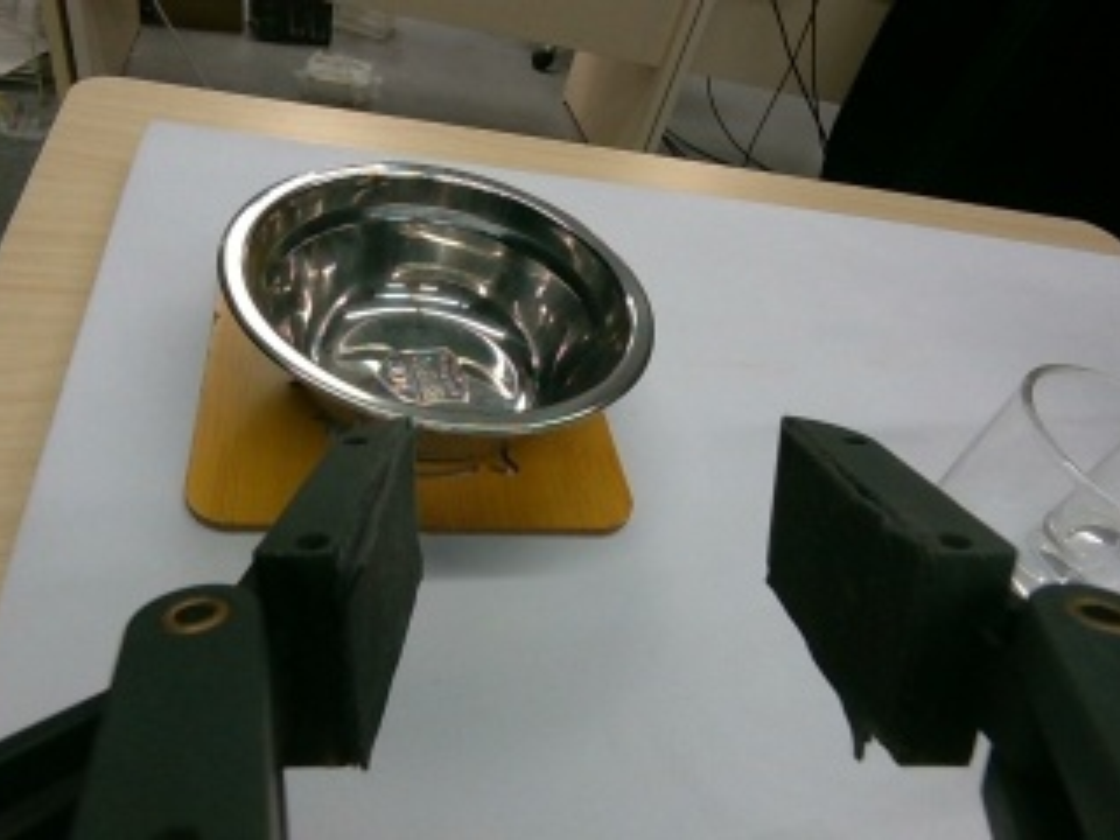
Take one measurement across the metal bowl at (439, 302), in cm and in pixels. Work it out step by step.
Real span ≈ 13.2 cm
Edge pixels: (223, 253), (647, 345)
Span in pixels = √((647 - 223)² + (345 - 253)²) = 434 px
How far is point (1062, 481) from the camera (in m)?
0.200
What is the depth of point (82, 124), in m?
0.377
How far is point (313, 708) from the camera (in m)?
0.073
